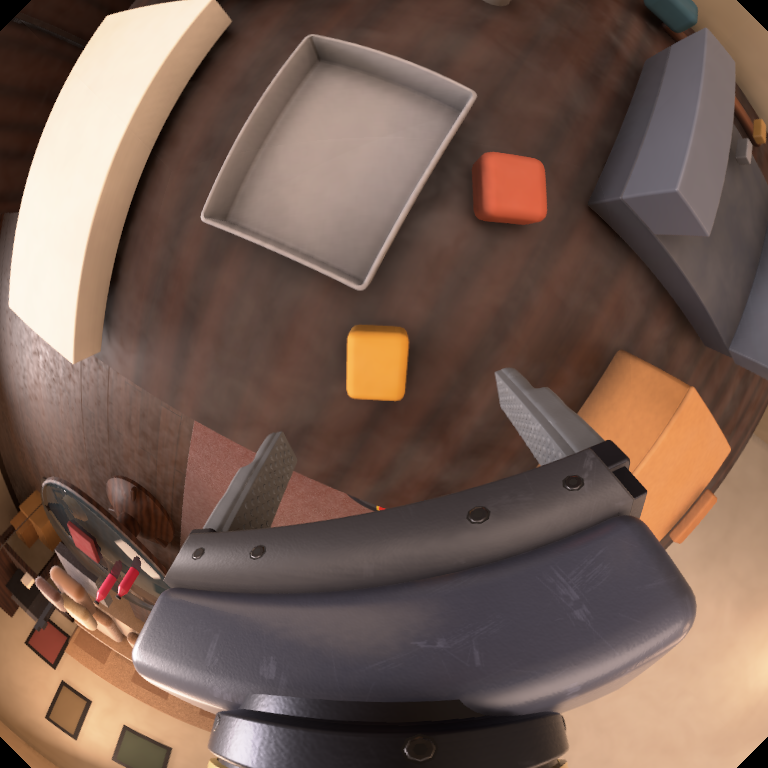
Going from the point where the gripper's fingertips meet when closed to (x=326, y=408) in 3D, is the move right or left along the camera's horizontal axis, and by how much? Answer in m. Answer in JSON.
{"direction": "left", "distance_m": 0.049}

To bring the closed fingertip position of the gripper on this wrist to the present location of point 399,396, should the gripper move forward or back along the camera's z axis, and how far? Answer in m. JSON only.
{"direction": "forward", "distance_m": 0.056}

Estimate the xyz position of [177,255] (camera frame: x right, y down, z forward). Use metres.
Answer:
(-0.166, -0.103, 0.200)

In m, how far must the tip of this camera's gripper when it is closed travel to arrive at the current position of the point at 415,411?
0.10

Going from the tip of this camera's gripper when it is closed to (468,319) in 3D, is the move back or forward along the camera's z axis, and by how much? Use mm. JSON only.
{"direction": "forward", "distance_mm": 65}

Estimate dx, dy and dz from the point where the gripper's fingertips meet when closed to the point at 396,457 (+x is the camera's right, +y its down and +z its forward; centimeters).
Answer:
(0.8, 4.5, 11.0)

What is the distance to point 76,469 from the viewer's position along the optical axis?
1.48 m

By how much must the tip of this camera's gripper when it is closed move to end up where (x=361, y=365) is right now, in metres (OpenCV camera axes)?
(-0.017, -0.030, 0.047)

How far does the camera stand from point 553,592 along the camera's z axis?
35 millimetres

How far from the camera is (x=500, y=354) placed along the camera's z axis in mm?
229

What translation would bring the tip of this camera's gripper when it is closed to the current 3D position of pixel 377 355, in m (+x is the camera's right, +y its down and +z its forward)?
(-0.007, -0.036, 0.045)

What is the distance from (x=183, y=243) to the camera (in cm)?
19.7

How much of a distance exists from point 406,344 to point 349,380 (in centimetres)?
4.5

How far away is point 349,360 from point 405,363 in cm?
3.6

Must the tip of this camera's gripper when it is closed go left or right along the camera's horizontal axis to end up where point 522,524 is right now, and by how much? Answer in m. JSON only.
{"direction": "right", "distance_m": 0.023}

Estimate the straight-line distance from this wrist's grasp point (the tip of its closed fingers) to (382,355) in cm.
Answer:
5.8

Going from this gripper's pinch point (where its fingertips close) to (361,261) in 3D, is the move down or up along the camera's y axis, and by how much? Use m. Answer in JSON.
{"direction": "up", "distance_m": 0.100}

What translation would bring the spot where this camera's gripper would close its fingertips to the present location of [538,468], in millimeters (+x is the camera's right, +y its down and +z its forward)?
(31, 1, -94)

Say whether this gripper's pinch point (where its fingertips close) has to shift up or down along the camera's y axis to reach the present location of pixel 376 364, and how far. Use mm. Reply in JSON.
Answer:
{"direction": "up", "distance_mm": 31}

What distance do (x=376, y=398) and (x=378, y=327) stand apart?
48 millimetres
